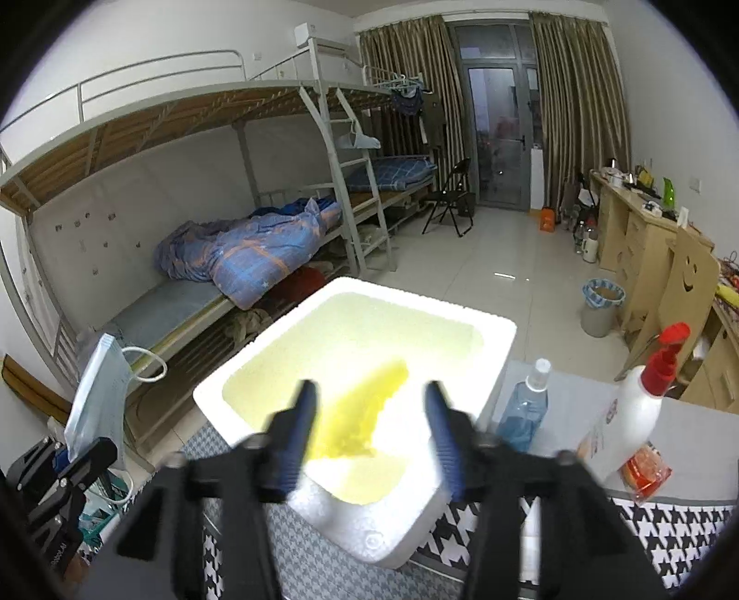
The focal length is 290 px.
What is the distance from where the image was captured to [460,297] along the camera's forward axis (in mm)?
1821

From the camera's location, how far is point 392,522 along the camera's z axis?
97mm

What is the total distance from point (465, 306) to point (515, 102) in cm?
284.5

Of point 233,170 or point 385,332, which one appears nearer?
point 385,332

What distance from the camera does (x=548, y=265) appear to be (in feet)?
6.55

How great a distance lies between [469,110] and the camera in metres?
2.69

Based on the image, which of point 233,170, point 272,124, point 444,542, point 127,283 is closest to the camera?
point 444,542

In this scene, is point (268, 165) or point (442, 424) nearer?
point (442, 424)

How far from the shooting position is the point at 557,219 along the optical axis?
8.780 ft

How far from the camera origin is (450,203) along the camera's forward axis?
8.747 ft

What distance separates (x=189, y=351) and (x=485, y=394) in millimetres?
1890

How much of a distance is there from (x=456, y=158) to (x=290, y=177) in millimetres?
2052

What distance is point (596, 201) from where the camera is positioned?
1.92m

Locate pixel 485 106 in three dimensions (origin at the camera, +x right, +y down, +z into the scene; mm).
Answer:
(1437, -2585, 2605)

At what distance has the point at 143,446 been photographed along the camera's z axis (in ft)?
3.53

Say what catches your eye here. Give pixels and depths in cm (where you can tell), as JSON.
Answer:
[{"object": "foam box", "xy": [494, 329], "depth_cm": 18.6}, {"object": "yellow foam net", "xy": [356, 425]}]

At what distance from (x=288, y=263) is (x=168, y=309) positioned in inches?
29.75

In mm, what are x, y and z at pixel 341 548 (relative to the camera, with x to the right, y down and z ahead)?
(-12, 101, 91)
